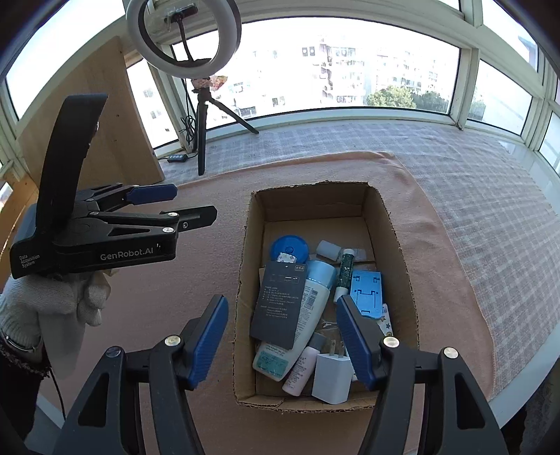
> Please report how much more distance separates the camera from the point at [246, 61] than from the point at [326, 324]. Give it in millimetres.
236
> Camera distance of the point at [354, 399] in millimetres?
159
> How far does the point at [383, 120] lie from the point of view of this shot in millimetres?
482
> At what distance from the camera does the point at [233, 81] appear in millimetres?
493
> What is the distance between the point at [246, 61] and the point at [441, 119], measured point to point in millimetres?
637
> Can you tell if the point at [306, 280] is closer to the camera than the point at [441, 119]? True or false?
True.
